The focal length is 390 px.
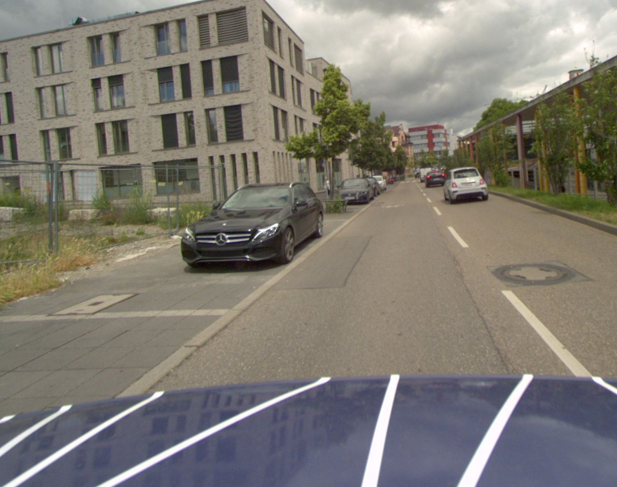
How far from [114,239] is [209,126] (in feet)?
60.6

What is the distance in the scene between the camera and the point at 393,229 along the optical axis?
1152 centimetres

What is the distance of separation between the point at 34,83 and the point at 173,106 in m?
13.1

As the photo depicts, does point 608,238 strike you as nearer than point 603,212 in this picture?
Yes

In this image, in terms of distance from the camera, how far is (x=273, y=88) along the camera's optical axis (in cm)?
2857

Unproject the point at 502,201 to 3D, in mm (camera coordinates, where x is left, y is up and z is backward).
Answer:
(-8044, 1616, -14972)

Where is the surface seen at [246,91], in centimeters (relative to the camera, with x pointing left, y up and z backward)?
(409, 1038, -2719)

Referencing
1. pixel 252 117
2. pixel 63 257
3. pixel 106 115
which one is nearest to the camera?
pixel 63 257

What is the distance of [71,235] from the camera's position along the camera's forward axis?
45.4 ft

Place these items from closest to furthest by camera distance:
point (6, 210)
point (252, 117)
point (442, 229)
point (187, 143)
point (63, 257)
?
point (63, 257)
point (442, 229)
point (6, 210)
point (252, 117)
point (187, 143)

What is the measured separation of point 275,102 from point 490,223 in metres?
21.7

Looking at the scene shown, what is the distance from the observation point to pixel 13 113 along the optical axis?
121ft

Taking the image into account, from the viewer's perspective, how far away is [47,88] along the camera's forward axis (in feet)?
113

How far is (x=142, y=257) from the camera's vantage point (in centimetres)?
1018

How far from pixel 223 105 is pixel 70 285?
22.7 m

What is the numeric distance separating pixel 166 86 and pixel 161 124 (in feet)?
8.85

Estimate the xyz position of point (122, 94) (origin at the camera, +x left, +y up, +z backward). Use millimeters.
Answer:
(15349, 12849, -36188)

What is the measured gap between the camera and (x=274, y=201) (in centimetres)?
1027

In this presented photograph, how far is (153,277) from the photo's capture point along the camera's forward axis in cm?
804

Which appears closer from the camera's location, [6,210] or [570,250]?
[570,250]

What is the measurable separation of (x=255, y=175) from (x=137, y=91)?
37.2 feet

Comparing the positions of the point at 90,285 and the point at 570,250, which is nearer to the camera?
the point at 570,250

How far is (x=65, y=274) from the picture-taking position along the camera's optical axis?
834 centimetres
